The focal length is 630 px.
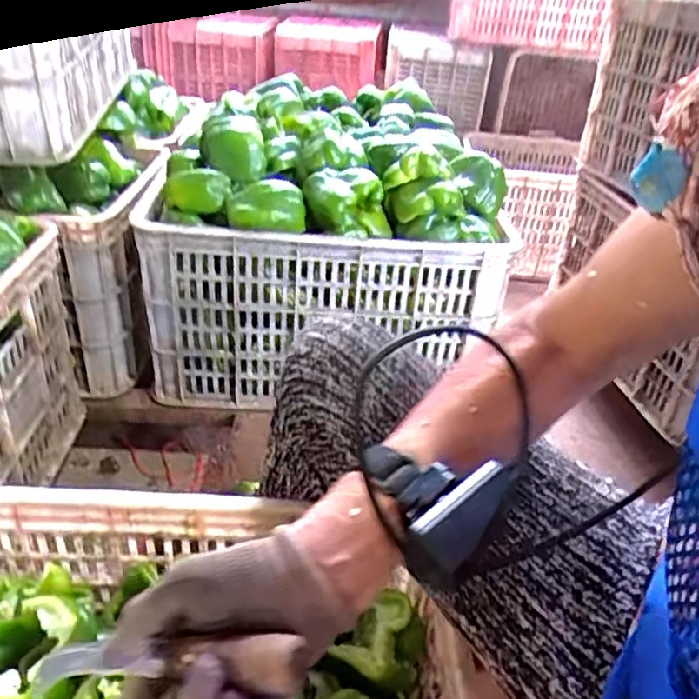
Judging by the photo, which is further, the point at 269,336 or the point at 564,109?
the point at 564,109

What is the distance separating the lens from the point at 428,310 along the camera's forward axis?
0.871 meters

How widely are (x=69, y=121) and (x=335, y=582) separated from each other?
673 millimetres

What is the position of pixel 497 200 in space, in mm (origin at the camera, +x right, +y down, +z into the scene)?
(213, -215, 908)

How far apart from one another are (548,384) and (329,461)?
0.569ft

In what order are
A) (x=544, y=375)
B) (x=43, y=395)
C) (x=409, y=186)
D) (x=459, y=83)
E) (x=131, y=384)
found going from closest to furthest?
(x=544, y=375), (x=43, y=395), (x=409, y=186), (x=131, y=384), (x=459, y=83)

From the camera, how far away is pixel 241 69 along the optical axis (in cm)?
190.6

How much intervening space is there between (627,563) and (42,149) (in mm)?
749

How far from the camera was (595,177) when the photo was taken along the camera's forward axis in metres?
1.138

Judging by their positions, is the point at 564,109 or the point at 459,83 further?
the point at 564,109

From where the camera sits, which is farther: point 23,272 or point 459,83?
point 459,83

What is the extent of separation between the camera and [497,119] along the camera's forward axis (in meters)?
1.795

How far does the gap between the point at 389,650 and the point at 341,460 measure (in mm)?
185

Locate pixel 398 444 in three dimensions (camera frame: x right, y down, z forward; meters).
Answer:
(0.029, 0.056, 0.372)

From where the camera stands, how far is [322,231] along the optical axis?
79.8 centimetres

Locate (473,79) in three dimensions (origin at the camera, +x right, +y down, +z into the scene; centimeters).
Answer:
(36.1, -78.7, 183.7)

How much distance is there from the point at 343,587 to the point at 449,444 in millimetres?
99

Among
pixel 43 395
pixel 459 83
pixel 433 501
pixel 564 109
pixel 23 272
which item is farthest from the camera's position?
pixel 564 109

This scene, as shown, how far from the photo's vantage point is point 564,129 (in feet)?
6.859

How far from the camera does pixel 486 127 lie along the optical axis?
6.064 feet

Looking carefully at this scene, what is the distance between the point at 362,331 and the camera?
47.8 cm

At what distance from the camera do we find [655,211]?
27.2 centimetres

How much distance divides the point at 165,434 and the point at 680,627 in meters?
0.915
